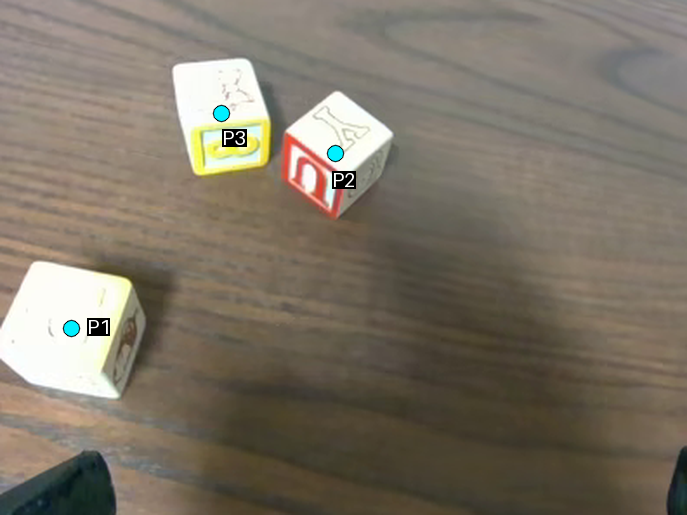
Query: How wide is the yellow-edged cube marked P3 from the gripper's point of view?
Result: 0.031 m.
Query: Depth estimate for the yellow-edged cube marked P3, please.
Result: 0.203 m.
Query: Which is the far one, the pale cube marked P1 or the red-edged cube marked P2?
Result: The red-edged cube.
